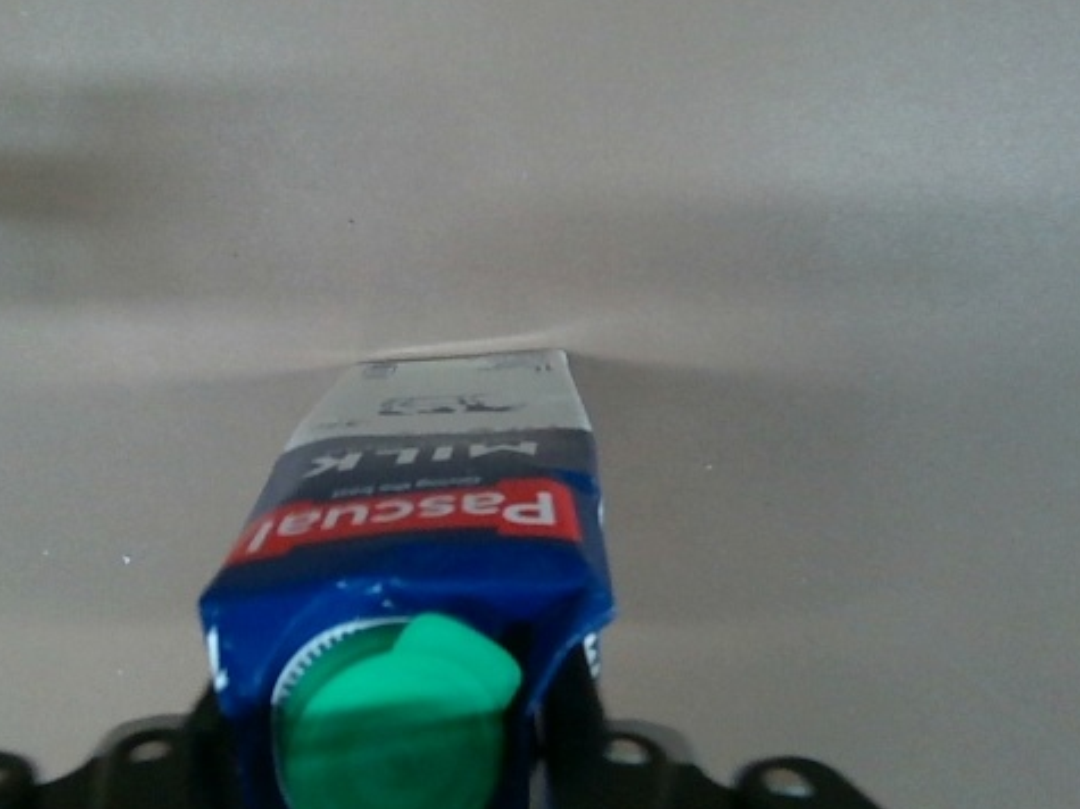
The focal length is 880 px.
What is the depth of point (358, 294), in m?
0.302
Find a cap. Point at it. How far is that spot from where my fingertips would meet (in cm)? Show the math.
Where the fingertips would meet: pixel (408, 710), depth: about 16.4 cm
Cap: pixel (389, 726), depth: about 12.0 cm
Ahead = object depth - fingertip depth = 12.0 - 16.4 = -4.4 cm
Right of the fingertips: about 0.0 cm
Down from the fingertips: about -1.4 cm
Total distance = sqrt(ahead^2 + right^2 + down^2) = sqrt((-4.4)^2 + 0.0^2 + (-1.4)^2) = 4.6 cm
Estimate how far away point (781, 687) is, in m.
0.333
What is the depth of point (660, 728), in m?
0.337
